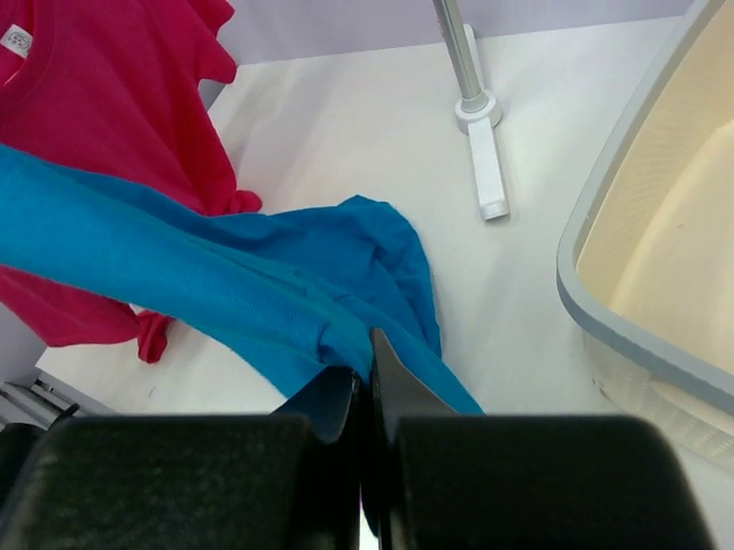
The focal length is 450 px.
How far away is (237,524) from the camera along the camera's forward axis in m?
0.029

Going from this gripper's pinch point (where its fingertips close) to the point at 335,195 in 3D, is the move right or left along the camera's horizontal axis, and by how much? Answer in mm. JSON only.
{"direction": "left", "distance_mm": 50}

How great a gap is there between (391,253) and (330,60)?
497 millimetres

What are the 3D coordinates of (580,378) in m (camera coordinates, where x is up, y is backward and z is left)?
(-0.088, -0.398, -0.187)

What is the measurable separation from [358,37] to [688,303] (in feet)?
2.169

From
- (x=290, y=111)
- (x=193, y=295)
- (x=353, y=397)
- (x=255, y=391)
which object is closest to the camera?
(x=353, y=397)

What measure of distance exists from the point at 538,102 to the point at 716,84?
0.211 meters

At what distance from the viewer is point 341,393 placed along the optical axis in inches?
3.60

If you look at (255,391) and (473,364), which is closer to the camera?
(473,364)

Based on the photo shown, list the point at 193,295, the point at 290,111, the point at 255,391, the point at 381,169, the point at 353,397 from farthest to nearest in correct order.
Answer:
the point at 290,111
the point at 381,169
the point at 255,391
the point at 193,295
the point at 353,397

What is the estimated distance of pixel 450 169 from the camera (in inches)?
22.82

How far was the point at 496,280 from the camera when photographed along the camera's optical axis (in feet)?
1.567

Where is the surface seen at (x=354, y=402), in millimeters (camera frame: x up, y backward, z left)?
(-25, -90, 3)

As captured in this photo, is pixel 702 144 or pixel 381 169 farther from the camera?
pixel 381 169

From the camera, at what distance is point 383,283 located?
485 millimetres

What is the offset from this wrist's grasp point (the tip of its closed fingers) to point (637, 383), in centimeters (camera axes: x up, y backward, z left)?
(-4.9, -14.3, -17.6)

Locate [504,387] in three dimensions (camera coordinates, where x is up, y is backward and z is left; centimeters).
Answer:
(-10.1, -42.1, -12.4)

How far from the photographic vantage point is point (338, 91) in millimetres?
765

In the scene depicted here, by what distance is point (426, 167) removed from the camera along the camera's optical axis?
1.960ft

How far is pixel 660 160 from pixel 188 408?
0.564 m

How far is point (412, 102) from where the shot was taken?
0.674 m

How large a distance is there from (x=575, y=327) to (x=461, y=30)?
1.127 feet

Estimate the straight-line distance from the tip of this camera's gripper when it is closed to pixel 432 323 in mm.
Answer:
319

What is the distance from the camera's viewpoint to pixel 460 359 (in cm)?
45.0

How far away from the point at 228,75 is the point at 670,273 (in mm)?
632

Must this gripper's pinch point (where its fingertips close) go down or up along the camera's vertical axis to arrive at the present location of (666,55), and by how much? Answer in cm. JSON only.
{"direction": "up", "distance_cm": 17.2}

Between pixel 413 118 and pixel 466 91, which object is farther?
pixel 413 118
